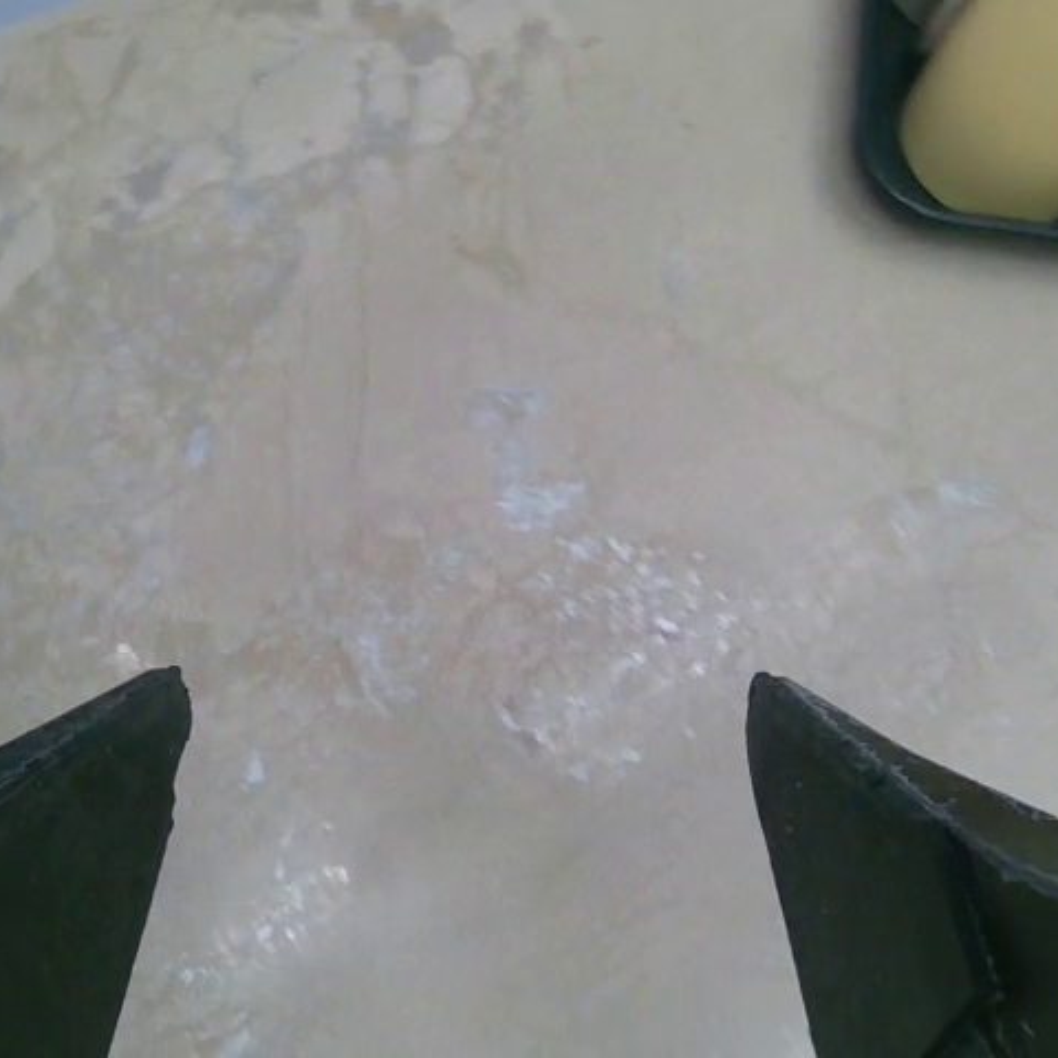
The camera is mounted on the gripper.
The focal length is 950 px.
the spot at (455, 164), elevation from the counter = 0.0 centimetres
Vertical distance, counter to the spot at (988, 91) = 6.0 centimetres
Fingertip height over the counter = 18.1 centimetres
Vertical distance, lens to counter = 33.1 centimetres
